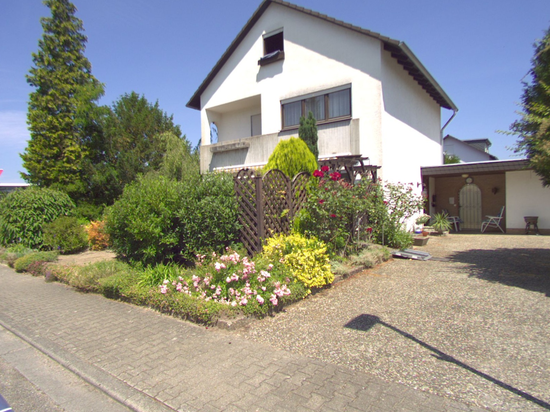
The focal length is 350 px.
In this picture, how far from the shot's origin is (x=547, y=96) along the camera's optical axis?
6571 millimetres

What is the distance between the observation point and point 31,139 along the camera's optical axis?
16120 mm

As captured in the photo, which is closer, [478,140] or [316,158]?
[316,158]

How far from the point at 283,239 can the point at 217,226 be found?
46.8 inches

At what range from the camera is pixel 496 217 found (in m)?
14.4

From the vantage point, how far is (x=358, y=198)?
7932 mm

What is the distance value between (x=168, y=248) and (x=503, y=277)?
614 centimetres

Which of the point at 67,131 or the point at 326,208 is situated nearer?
the point at 326,208

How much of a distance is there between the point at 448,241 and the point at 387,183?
10.8 ft

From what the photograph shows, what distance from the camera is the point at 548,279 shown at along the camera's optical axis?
6.14 m

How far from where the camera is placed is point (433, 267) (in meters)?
7.57

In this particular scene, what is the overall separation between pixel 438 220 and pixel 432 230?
0.87m

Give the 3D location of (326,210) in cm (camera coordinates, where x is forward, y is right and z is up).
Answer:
(645, 93, -7)

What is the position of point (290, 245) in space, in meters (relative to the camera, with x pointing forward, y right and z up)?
(5.45, 0.23, -0.60)

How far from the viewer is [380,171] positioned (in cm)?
1086

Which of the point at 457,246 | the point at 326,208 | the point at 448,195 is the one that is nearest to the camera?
the point at 326,208

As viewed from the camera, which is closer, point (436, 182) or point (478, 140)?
point (436, 182)

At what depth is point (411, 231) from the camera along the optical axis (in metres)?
9.90

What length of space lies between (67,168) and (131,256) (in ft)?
39.3

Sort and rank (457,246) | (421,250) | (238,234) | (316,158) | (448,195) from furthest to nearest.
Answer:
1. (448,195)
2. (457,246)
3. (421,250)
4. (316,158)
5. (238,234)

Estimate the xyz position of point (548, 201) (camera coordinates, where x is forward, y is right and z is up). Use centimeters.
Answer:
(1348, 1000, 18)

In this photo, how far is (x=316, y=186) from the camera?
723 cm

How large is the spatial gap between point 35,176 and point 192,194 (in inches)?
534
